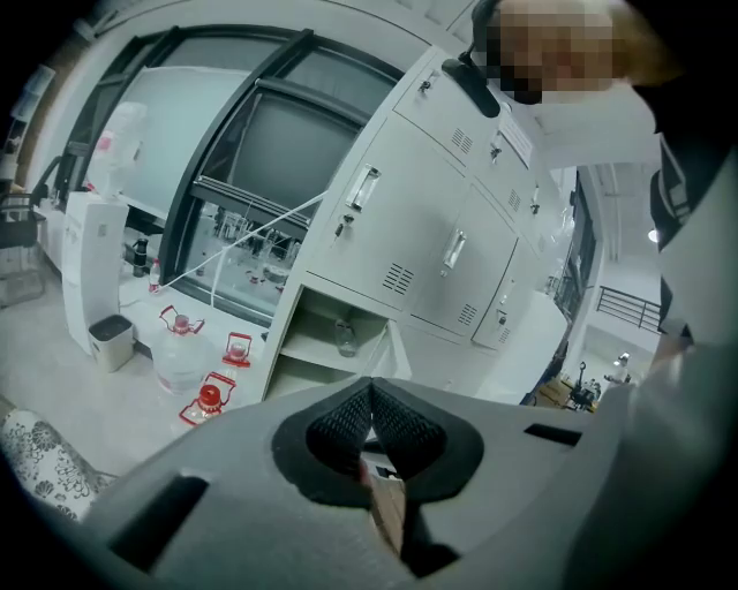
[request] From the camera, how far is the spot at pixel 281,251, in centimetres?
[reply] 131.6cm
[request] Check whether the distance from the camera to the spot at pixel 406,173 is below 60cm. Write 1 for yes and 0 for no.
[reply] 1
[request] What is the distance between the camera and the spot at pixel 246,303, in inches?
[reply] 43.9in
